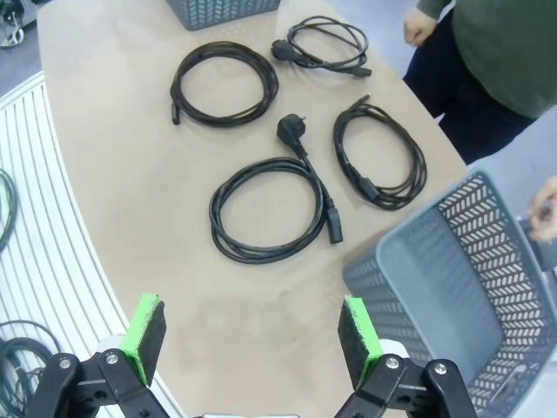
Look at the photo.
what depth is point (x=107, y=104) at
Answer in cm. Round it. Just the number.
42

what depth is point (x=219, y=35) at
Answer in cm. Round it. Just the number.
48

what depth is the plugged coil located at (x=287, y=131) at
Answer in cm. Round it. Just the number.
41

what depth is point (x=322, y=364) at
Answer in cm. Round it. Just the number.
36

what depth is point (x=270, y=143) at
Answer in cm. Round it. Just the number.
43

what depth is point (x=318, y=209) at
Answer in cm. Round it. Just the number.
39

